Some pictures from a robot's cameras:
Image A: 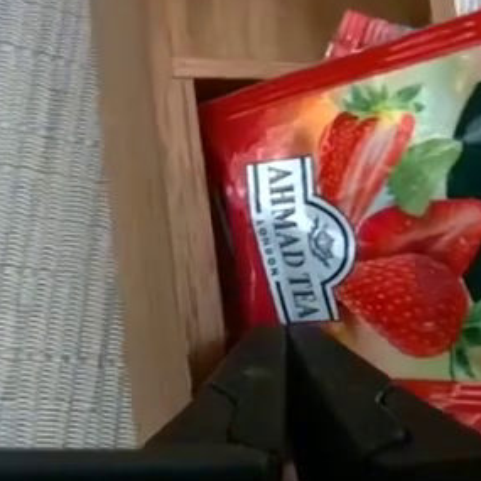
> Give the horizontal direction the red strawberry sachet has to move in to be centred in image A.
left
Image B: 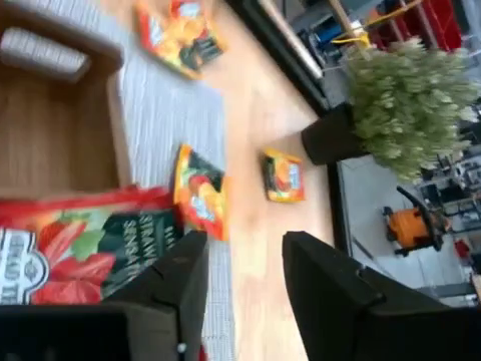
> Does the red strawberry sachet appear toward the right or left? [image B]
left
